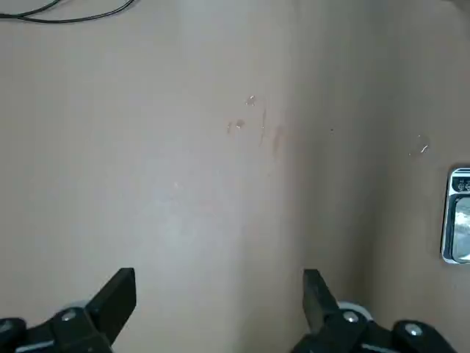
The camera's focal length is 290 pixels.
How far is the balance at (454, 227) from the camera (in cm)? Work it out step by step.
Physical size: about 20.3 cm
Edge pixels: (454, 168), (454, 263)
Apparent size = 263 - 168 = 95 px
Distance = focal length * physical size / apparent size = 290 * 20.3 / 95 = 62.0 cm
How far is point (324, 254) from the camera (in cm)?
62.5
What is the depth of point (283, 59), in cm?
57.7
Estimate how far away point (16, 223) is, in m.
0.635
